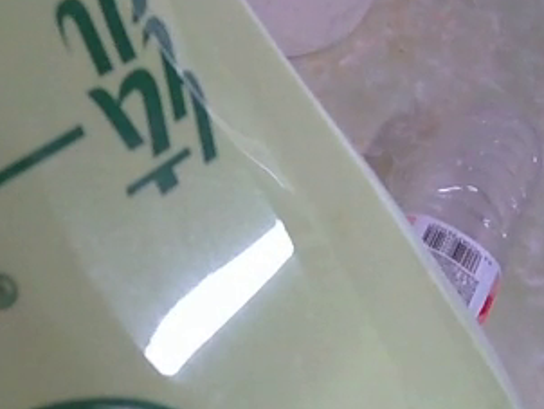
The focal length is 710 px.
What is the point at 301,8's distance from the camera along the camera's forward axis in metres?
0.42

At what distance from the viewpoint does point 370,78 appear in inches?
18.62

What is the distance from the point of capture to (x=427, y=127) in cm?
46.0

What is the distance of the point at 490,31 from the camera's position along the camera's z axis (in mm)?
540

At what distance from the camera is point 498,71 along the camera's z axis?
0.51m

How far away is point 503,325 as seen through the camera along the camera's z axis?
38.5 cm

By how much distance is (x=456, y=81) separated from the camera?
19.49 inches

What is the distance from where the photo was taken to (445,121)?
468 mm

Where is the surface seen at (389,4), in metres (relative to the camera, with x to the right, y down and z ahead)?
(0.088, -0.149, 0.527)

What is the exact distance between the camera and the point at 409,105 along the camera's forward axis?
46.7 cm
